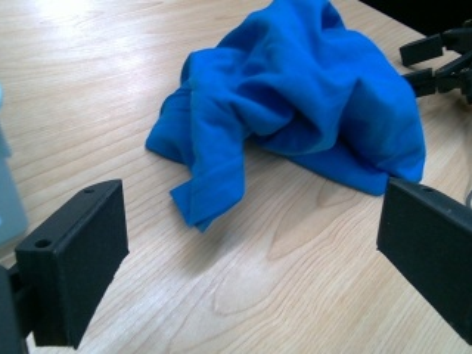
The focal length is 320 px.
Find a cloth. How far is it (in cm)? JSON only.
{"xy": [289, 103], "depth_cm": 16.2}
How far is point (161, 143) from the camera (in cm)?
20.4
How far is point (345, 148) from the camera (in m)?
0.229
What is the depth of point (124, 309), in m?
0.147
